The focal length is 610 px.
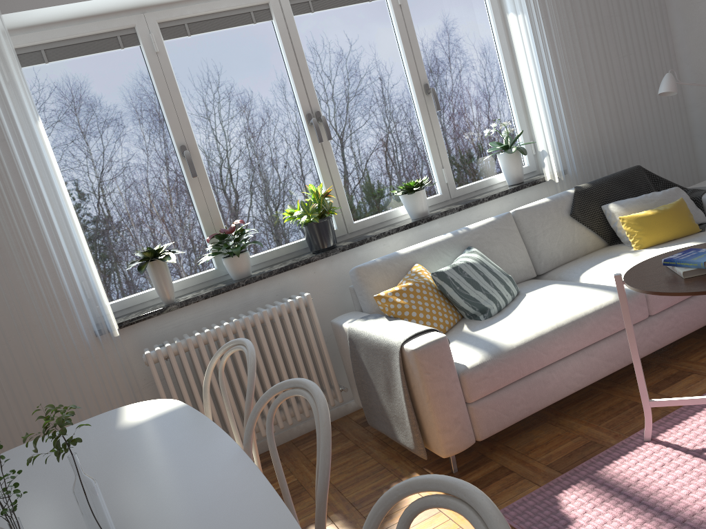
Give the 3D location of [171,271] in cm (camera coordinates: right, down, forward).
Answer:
(-100, -2, 337)

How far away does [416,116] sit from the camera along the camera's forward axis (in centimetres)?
390

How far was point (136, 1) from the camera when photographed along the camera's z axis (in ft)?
10.2

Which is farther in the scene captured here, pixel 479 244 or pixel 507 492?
pixel 479 244

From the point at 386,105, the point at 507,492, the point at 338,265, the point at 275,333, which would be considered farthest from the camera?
the point at 386,105

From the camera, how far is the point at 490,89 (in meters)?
4.10

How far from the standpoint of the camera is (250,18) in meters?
3.46

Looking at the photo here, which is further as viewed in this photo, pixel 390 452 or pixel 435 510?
pixel 390 452

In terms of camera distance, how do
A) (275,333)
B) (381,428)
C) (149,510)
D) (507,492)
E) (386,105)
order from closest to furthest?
(149,510) < (507,492) < (381,428) < (275,333) < (386,105)

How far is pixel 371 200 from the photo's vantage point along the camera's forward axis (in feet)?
12.5

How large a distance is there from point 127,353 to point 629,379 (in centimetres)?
245

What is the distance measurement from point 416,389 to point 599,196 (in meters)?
1.96

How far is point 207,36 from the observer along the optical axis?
339 centimetres

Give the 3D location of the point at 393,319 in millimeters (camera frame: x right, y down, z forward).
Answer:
(188, 206, 2853)

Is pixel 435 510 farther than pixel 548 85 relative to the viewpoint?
No

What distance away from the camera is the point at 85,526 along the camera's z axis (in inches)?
50.9

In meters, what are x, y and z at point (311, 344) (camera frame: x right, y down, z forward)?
(-0.22, 0.37, 3.24)

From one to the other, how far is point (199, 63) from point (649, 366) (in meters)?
2.84

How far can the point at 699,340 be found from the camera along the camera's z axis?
10.3ft

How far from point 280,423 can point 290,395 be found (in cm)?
186

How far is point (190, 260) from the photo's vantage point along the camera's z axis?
341 cm

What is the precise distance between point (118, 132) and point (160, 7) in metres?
0.71

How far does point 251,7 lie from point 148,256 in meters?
1.54
